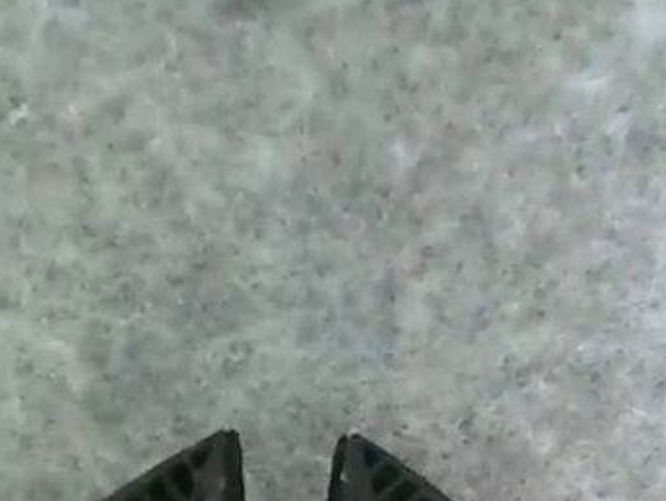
So how far away from us is the surface at (x=156, y=162) in this picture? (Unit: centimeters) Number only.
Answer: 12.4
Give the depth of the surface at (x=573, y=404) relative to the camera. (Unit: centimeters) Number only.
Answer: 13.5
depth from camera for the surface at (x=309, y=331)
(Unit: centimeters) Number only.
Answer: 12.9
How far does the surface at (x=622, y=402) lie from the point of view of this shot? (Unit: centimeters) Number only.
Answer: 13.6
what is distance between the surface at (x=111, y=463) and the surface at (x=309, y=331)
(Unit: centimeters) Number only.
Answer: 3.4
